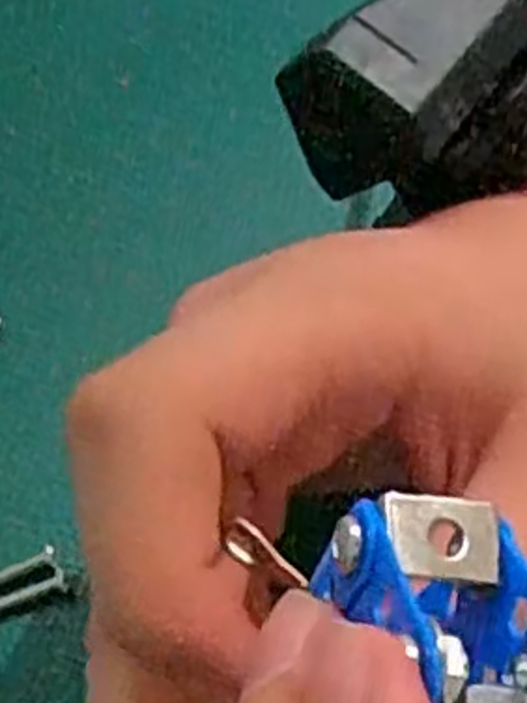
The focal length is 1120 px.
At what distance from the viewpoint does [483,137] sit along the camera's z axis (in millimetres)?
225

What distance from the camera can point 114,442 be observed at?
0.472 feet

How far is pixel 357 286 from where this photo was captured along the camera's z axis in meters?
0.169

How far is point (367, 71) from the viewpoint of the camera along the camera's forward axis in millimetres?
214

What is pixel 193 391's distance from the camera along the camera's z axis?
5.78 inches

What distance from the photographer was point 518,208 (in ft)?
0.741

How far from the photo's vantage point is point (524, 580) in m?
0.124

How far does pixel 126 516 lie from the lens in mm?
141

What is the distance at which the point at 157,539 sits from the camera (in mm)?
140
